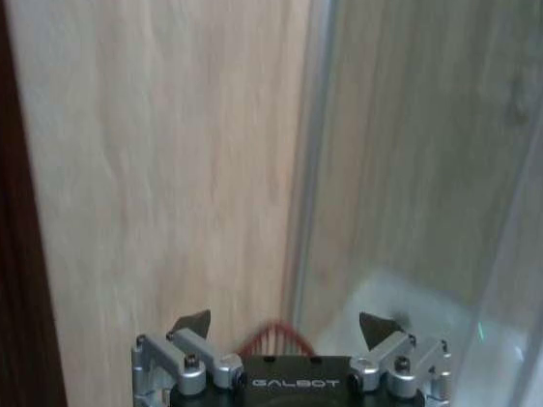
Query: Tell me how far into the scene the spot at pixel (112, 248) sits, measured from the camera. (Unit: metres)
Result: 0.370
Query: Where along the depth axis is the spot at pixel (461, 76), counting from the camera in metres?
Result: 0.490
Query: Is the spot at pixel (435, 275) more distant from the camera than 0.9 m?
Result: No
